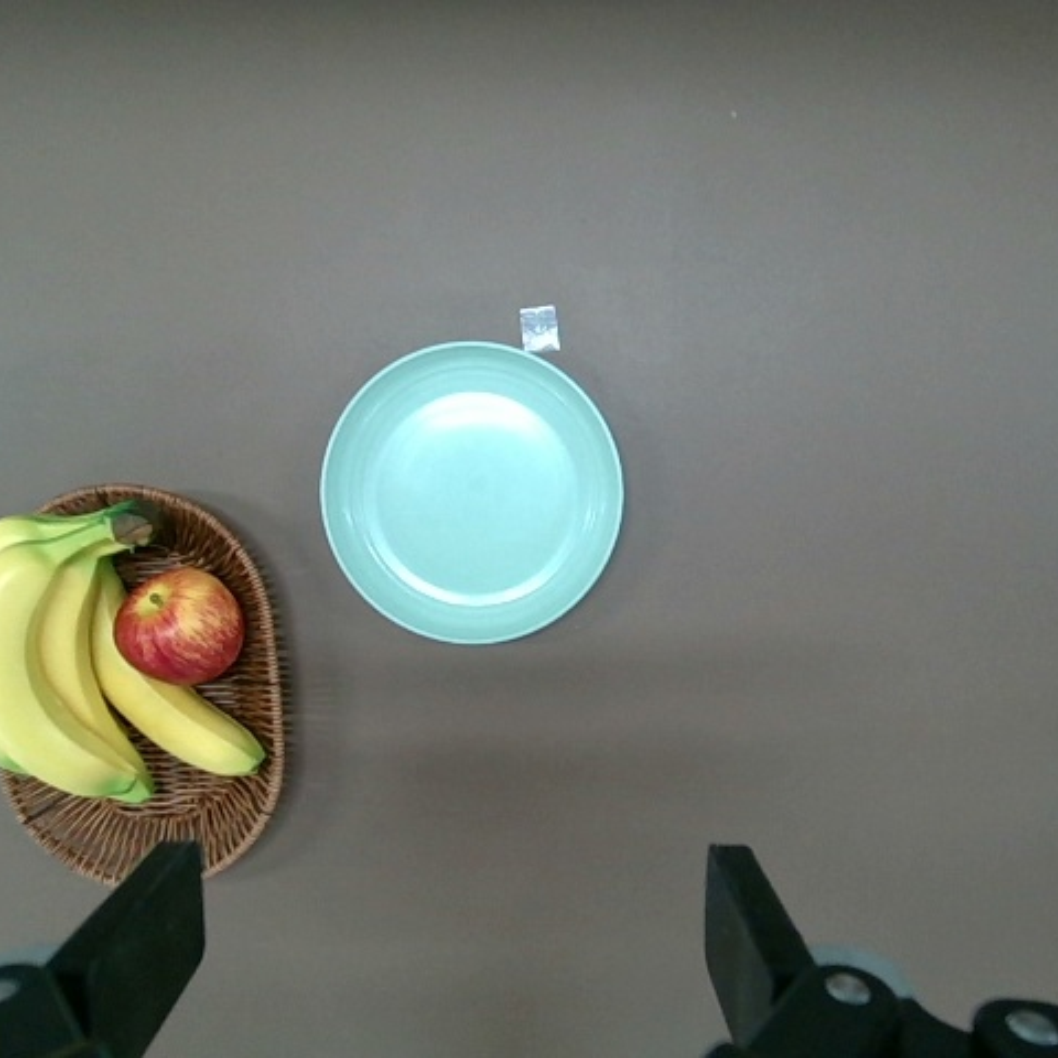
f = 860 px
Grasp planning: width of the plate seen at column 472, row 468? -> 20.1cm.
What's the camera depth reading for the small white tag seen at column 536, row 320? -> 56.6cm.
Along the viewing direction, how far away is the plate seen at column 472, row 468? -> 57.4cm.
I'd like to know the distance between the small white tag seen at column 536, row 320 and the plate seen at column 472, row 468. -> 10.7cm.
